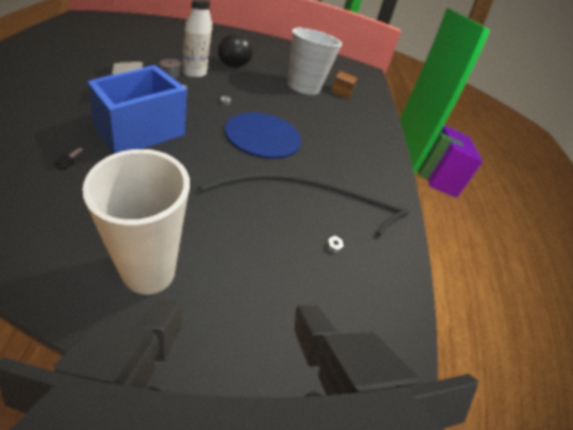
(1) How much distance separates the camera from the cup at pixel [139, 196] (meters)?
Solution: 0.216
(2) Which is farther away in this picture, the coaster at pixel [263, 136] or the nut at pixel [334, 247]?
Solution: coaster
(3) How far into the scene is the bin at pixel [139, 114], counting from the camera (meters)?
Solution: 0.307
